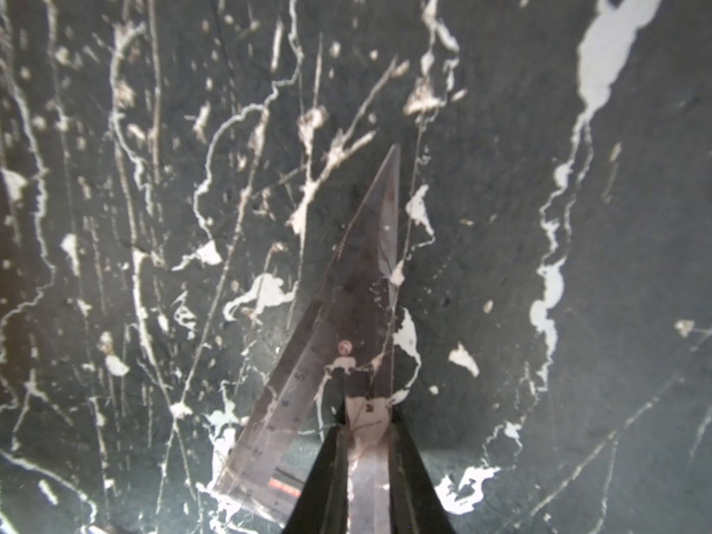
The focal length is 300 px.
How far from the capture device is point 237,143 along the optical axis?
0.08m

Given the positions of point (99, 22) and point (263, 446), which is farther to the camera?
point (263, 446)

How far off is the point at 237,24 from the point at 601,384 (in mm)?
131

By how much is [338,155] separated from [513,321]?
0.208ft

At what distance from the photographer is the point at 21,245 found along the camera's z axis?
89mm

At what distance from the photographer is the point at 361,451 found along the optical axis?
98 mm

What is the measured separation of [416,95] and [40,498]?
183 millimetres

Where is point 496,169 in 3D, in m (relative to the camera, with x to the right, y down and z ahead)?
(0.035, -0.022, 0.072)

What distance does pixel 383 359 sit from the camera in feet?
0.29

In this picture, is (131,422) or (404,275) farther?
(131,422)

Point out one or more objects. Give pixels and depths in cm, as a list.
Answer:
- table (603, 277): 7.6 cm

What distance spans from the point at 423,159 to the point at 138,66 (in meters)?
0.07

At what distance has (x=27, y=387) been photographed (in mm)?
102

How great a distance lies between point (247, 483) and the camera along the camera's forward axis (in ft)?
0.35

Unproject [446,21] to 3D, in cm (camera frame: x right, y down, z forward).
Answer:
(2.0, -5.0, 6.5)

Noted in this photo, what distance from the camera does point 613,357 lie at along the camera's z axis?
82 millimetres

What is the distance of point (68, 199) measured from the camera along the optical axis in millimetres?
84

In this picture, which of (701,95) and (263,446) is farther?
(263,446)
